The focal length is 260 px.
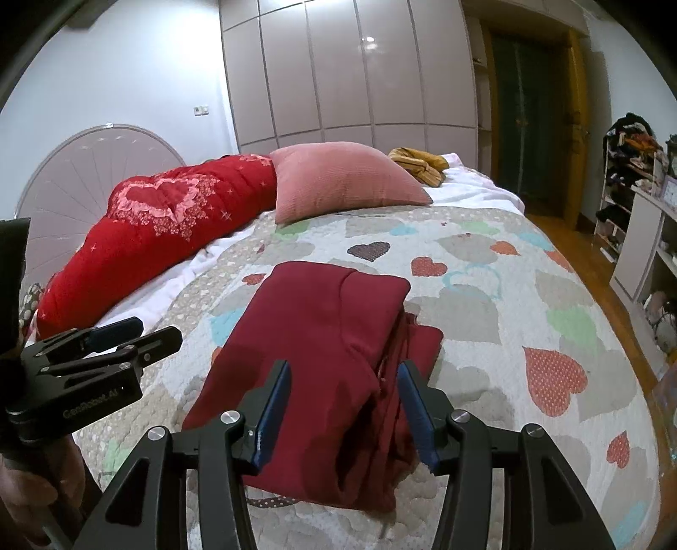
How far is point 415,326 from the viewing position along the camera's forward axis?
0.913 feet

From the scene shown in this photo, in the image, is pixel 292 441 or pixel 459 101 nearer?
pixel 292 441

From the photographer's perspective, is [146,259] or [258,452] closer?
[258,452]

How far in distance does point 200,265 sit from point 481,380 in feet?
1.822

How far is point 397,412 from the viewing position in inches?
7.30

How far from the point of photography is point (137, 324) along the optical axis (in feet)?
0.570

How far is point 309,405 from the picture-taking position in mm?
173

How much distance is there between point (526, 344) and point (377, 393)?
20.8 cm

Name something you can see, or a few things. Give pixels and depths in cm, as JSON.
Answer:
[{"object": "garment", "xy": [322, 339], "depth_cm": 22.5}, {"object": "yellow cloth", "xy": [419, 163], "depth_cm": 80.2}]

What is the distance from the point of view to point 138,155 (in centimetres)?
102.9

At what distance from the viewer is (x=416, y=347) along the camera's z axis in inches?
10.13

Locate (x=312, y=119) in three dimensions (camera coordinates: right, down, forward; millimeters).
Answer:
(-224, -1487, 1764)

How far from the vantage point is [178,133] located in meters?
1.308

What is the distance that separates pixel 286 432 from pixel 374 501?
3.17 inches

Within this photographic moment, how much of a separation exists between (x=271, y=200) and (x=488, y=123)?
241.0 cm

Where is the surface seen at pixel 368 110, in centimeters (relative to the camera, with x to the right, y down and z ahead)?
(22.6, -147.6, 163.5)

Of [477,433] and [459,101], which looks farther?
[459,101]

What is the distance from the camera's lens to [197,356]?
30.2 centimetres
